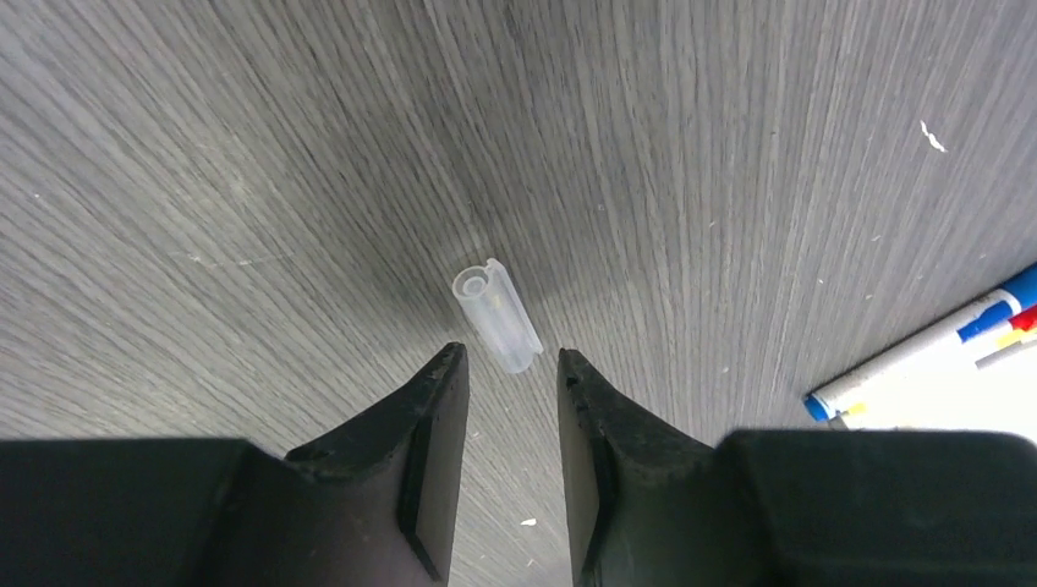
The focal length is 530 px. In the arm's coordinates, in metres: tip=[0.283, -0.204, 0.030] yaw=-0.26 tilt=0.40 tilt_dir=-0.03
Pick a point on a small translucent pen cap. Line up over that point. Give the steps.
Small translucent pen cap: at (484, 290)
Spot straight below the gripper: (496, 334)
Error right in the image ≈ -0.002 m
Error up in the image ≈ 0.017 m
Image right, in the arm's axes = (cos(yaw), sin(yaw)) = (cos(-0.26), sin(-0.26)) = (0.966, -0.257)
Image up, in the arm's axes = (-sin(yaw), cos(yaw)) = (0.257, 0.966)
Move = error right × image right + error up × image up = -0.002 × (0.966, -0.257) + 0.017 × (0.257, 0.966) = (0.002, 0.017) m
Goal = tip + move = (0.283, -0.204) + (0.002, 0.017) = (0.285, -0.187) m
Length of the move = √(0.002² + 0.017²) = 0.017 m
Lined up before moving (within 0.02 m)? 0.017 < 0.02, so yes
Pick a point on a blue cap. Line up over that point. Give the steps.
Blue cap: at (815, 409)
Spot straight below the gripper: (496, 334)
Error right in the image ≈ 0.174 m
Error up in the image ≈ -0.124 m
Image right, in the arm's axes = (cos(yaw), sin(yaw)) = (cos(-0.26), sin(-0.26)) = (0.966, -0.257)
Image up, in the arm's axes = (-sin(yaw), cos(yaw)) = (0.257, 0.966)
Move = error right × image right + error up × image up = 0.174 × (0.966, -0.257) + (-0.124) × (0.257, 0.966) = (0.136, -0.165) m
Goal = tip + move = (0.283, -0.204) + (0.136, -0.165) = (0.419, -0.369) m
Length of the move = √(0.136² + (-0.165)²) = 0.214 m
Lined up before moving (within 0.02 m)? 0.214 ≥ 0.02, so no
